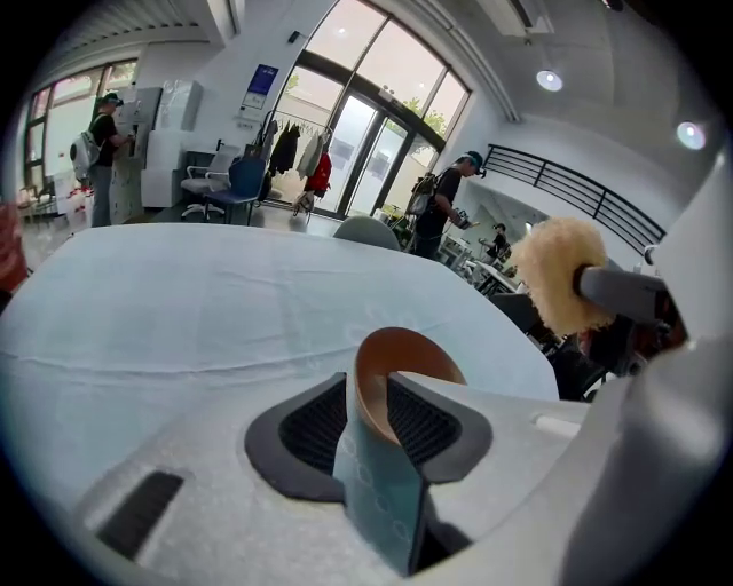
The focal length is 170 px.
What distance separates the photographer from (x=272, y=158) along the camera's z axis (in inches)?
80.15

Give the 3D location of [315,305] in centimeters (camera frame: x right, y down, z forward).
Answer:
(-6.9, 2.3, 22.7)

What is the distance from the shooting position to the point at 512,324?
0.538 meters

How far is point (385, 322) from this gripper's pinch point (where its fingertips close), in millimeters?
151

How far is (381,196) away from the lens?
3.580 m

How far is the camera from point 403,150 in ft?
10.167

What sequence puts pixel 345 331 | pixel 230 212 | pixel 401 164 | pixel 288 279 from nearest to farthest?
pixel 345 331 < pixel 288 279 < pixel 230 212 < pixel 401 164

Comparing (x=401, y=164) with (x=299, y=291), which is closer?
(x=299, y=291)

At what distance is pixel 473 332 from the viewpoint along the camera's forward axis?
0.354m

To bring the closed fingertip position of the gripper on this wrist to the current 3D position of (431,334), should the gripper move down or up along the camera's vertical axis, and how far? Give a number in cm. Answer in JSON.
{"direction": "down", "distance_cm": 2.7}

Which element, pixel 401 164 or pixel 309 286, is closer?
pixel 309 286

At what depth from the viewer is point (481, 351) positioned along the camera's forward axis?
304mm

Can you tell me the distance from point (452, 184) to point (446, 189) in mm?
98

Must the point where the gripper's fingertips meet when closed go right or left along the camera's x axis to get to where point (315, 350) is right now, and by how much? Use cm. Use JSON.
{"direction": "left", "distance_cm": 6.2}

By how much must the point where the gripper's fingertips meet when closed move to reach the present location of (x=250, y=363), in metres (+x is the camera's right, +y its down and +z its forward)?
(-0.112, 0.015, 0.021)

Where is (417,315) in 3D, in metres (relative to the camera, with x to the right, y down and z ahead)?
(0.095, 0.051, 0.314)

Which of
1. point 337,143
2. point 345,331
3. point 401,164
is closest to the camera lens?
point 345,331

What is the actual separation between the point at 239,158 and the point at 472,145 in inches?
192.63

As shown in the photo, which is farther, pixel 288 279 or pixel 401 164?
pixel 401 164

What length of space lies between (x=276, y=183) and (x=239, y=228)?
309.9cm

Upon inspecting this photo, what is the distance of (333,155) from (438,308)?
3.533m

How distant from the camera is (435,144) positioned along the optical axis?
10.470ft

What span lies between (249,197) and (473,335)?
6.801 feet

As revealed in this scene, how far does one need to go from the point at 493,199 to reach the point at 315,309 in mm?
5759

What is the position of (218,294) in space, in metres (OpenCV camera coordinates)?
(-0.176, 0.008, 0.168)

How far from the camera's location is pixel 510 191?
10.241ft

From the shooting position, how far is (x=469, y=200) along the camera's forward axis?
4110mm
